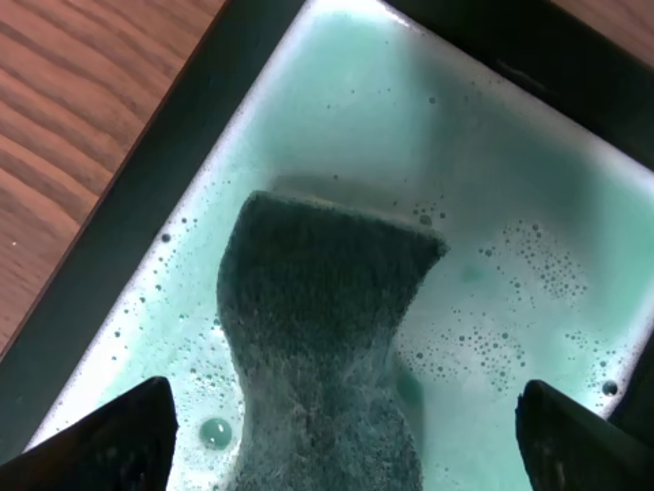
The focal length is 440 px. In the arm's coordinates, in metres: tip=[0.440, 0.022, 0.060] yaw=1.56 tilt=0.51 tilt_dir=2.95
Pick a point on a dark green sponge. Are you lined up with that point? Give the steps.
Dark green sponge: pixel (315, 340)
Going straight down, the gripper lands at: (333, 372)
Gap right in the picture ≈ -0.005 m
Gap up in the picture ≈ 0.009 m
Picture right, in the arm's axes = (cos(yaw), sin(yaw)) = (cos(1.56), sin(1.56)) = (0.011, 1.000)
Picture up, in the arm's axes = (-sin(yaw), cos(yaw)) = (-1.000, 0.011)
Move = gap right × picture right + gap up × picture up = -0.005 × (0.011, 1.000) + 0.009 × (-1.000, 0.011) = (-0.009, -0.005) m
New position = tip + move = (0.440, 0.022) + (-0.009, -0.005) = (0.431, 0.017) m
Length of the move = √((-0.009)² + (-0.005)²) = 0.010 m
Lined up (within 0.02 m)? 0.010 < 0.02, so yes
